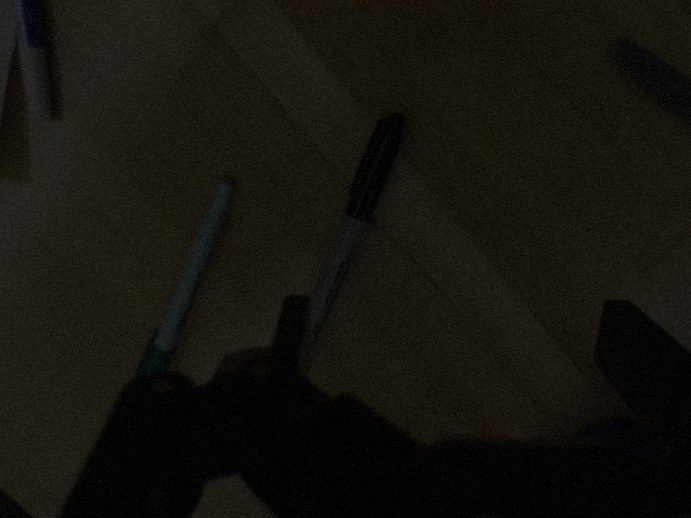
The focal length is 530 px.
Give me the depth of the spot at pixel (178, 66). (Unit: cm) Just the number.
24.0
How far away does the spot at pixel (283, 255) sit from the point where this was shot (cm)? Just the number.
25.9
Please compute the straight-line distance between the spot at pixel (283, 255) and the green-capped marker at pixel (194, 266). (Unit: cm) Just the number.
4.2
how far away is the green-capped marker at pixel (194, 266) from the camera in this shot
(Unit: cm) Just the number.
25.1
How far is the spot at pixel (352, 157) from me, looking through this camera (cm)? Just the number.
24.7
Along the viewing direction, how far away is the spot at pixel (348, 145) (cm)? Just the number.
24.5
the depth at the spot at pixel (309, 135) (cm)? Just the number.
24.5
